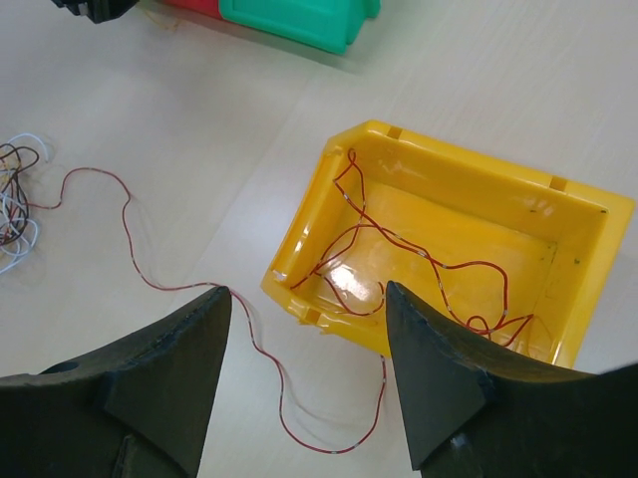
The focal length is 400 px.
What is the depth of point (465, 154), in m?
0.21
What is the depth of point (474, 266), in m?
0.27
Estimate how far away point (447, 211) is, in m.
0.28
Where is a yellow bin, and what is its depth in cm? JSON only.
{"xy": [479, 223], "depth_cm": 27.2}
